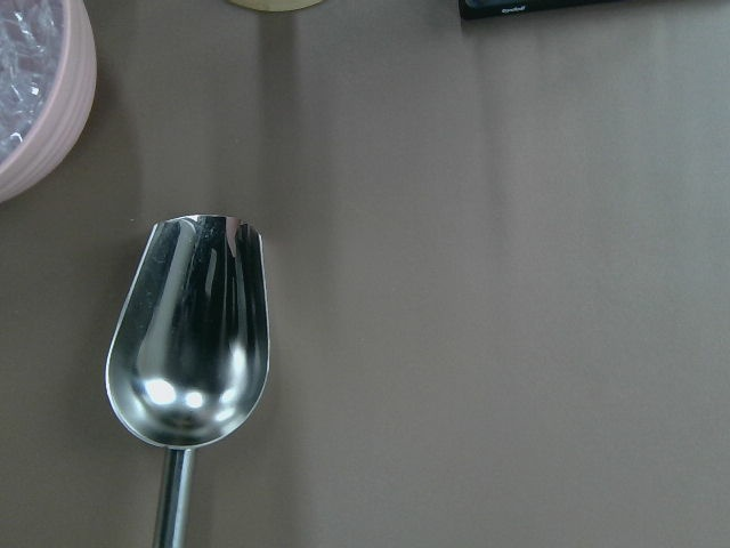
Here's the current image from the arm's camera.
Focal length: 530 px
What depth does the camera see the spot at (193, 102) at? 14.4 in.
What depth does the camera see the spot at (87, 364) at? 14.2 in.
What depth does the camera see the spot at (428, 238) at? 14.4 in.
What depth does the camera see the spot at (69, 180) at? 14.3 in.
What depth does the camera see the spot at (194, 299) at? 13.4 in.
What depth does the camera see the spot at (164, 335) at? 13.1 in.
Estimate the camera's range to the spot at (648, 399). 14.4 in.
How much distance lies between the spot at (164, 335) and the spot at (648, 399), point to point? 12.9 in.
